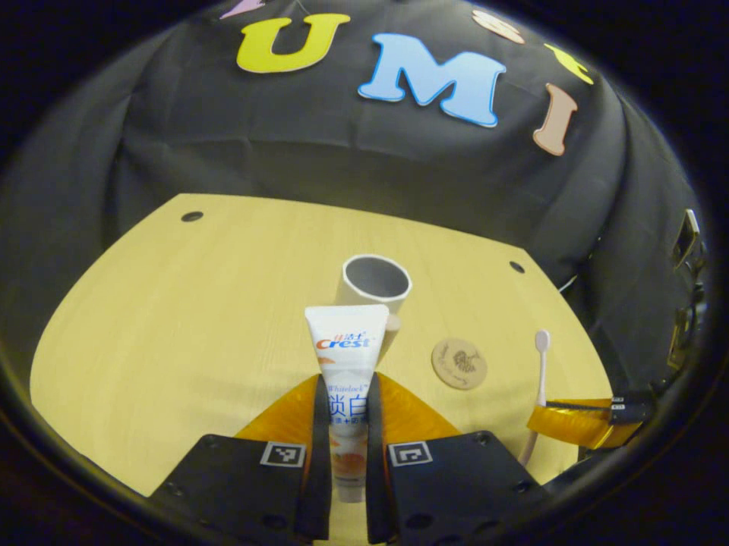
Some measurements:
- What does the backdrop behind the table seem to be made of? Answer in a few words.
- Dark cloth or fabric
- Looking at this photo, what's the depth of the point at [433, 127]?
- 49.0 centimetres
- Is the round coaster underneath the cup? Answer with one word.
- No
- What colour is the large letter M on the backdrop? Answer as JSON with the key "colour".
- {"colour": "blue"}
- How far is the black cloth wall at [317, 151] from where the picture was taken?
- 56.3 centimetres
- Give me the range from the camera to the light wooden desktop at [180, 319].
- 26.2 centimetres
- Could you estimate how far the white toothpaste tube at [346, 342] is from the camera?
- 11.5 centimetres
